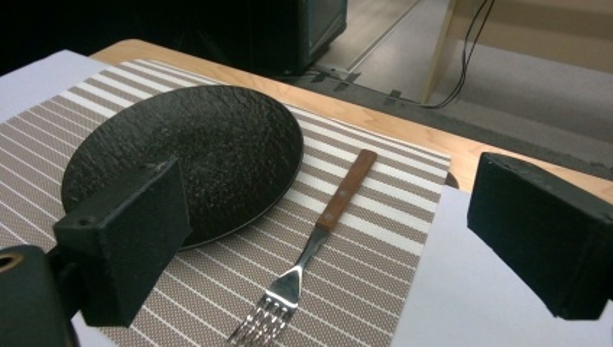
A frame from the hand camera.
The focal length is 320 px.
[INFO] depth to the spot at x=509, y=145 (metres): 1.360
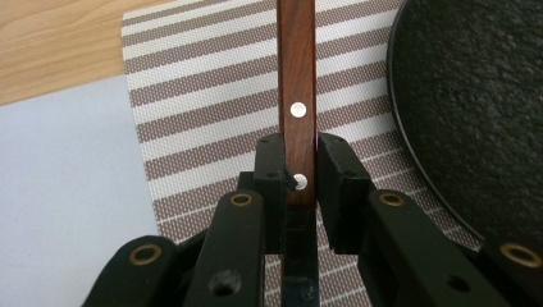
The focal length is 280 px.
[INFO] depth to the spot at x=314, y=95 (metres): 0.094
